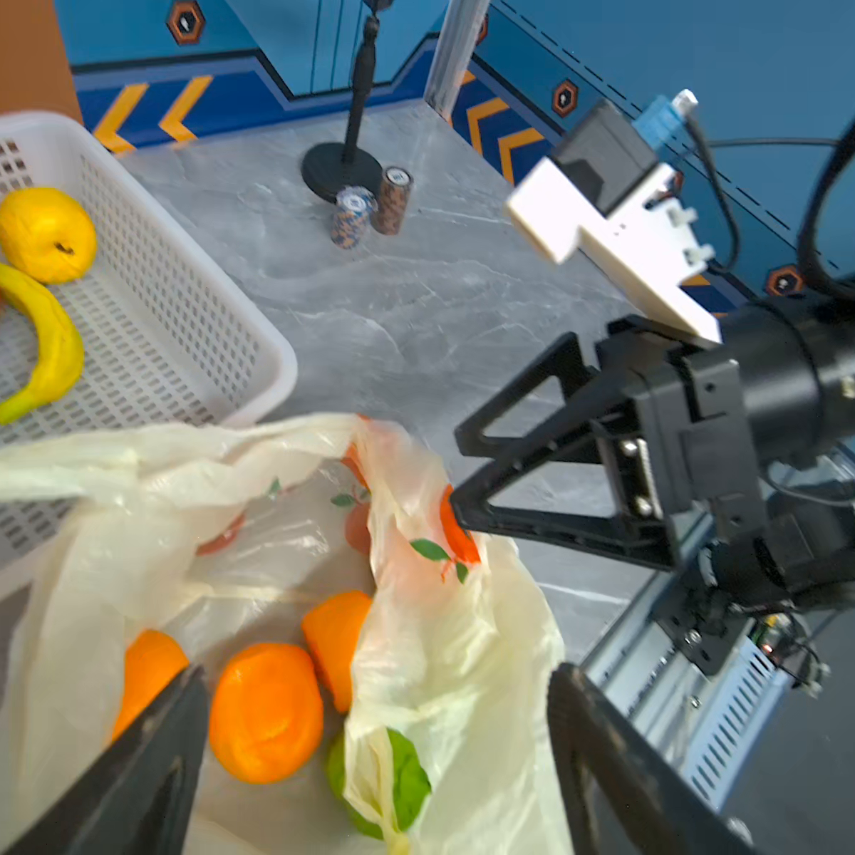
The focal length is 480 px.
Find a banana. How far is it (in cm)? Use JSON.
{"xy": [57, 369], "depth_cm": 38.8}
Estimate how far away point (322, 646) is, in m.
0.312
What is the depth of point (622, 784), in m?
0.067
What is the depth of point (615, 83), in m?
0.664
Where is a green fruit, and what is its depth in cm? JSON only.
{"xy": [413, 785], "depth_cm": 22.2}
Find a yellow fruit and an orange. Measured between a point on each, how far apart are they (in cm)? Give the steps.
Yellow fruit: at (43, 226), depth ≈ 40.7 cm
Orange: at (266, 722), depth ≈ 29.5 cm
Gap in the image plane ≈ 39.2 cm
Depth gap = 40.7 - 29.5 = 11.2 cm
Straight-line distance = sqrt(gap in the image plane^2 + depth gap^2) = sqrt(39.2^2 + 11.2^2) = 40.8 cm
